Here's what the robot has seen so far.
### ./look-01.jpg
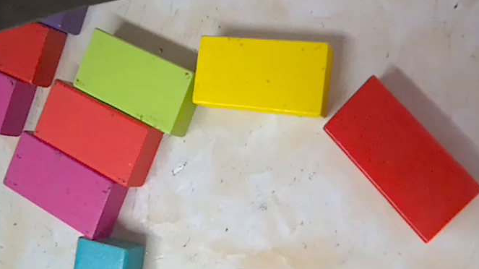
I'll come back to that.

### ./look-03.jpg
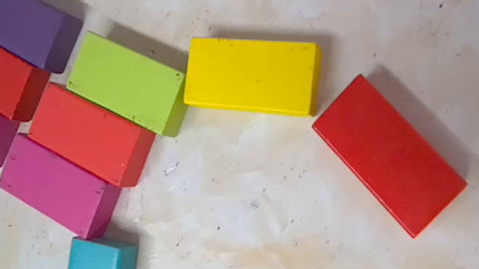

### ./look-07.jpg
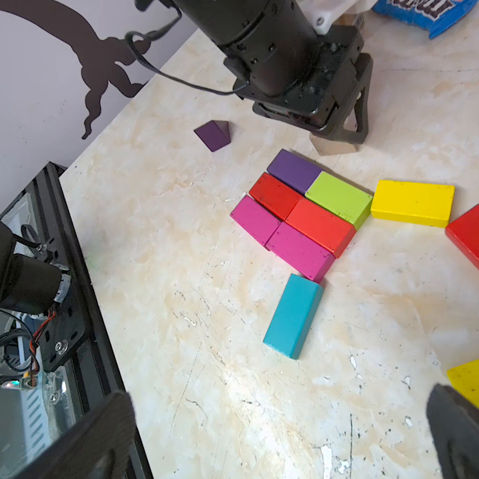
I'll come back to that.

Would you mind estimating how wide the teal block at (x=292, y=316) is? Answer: 1.3 inches wide.
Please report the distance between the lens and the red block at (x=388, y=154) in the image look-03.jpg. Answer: Looks like 7.9 inches.
